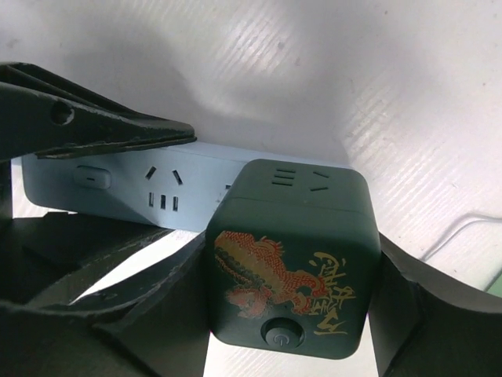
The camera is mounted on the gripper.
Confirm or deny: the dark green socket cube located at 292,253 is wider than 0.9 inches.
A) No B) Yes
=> B
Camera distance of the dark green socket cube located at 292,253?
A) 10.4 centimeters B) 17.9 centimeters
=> A
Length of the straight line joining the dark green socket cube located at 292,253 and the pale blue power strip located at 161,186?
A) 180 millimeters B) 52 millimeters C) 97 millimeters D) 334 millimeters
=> C
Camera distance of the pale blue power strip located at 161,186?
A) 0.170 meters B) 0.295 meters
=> A
